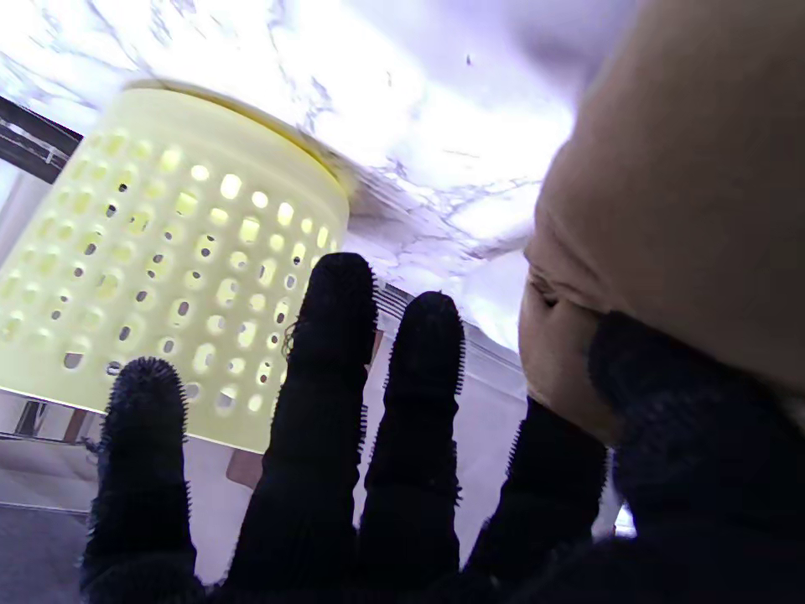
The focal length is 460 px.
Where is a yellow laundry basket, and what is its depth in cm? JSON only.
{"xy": [190, 216], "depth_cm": 23.4}
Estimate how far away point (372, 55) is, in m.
0.17
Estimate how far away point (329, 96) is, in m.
0.21
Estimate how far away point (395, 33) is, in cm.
15.8
